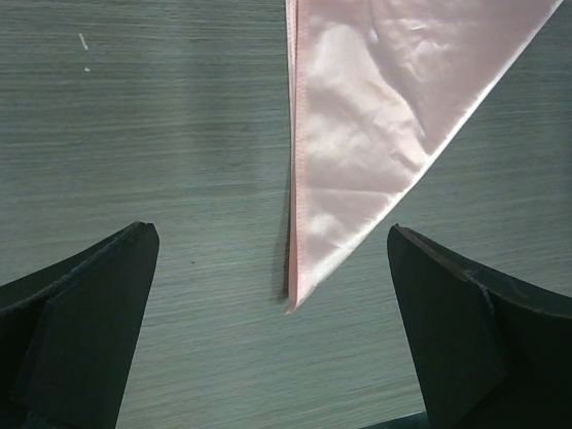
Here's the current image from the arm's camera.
(1) From the fingertips, how far forward (along the gripper axis) is the pink napkin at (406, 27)? [mm]
Solution: about 222 mm
(2) Find the left/right offset of the pink napkin relative to the tips of the gripper. [mm]
Solution: right by 107 mm
